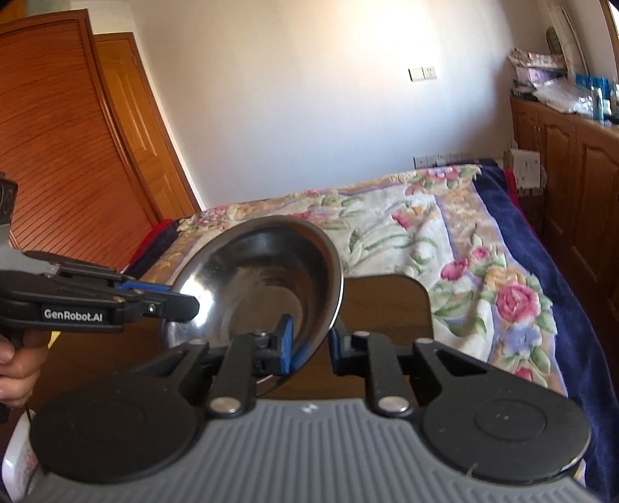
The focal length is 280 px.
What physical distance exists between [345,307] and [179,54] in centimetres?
228.8

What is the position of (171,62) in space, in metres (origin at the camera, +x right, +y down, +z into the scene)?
(-1.076, -1.473, 1.639)

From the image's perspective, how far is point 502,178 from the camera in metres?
0.89

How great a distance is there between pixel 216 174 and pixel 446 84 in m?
1.83

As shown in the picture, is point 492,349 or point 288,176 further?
point 288,176

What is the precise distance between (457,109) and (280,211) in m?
1.32

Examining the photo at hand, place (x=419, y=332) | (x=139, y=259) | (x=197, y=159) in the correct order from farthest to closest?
(x=197, y=159), (x=139, y=259), (x=419, y=332)

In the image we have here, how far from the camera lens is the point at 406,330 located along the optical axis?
23.1cm

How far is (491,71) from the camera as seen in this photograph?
126.3 centimetres

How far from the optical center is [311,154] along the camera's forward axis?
1.91m

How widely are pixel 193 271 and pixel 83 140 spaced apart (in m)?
1.22

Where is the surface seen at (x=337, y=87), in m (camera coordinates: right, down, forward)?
(0.161, -1.062, 1.606)

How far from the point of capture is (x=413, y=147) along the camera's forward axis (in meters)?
1.73

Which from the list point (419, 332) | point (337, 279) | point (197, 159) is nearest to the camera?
point (337, 279)

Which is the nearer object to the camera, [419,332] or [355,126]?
[419,332]

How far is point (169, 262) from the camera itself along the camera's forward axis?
1.07 meters

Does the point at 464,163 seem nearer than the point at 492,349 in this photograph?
No

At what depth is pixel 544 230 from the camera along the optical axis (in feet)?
4.13

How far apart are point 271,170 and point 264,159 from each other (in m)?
0.10

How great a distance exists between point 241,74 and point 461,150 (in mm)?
1582

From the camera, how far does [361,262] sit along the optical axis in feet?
2.60

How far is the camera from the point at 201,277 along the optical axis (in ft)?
0.62

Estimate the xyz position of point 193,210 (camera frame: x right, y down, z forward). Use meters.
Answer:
(-1.000, -0.373, 2.260)
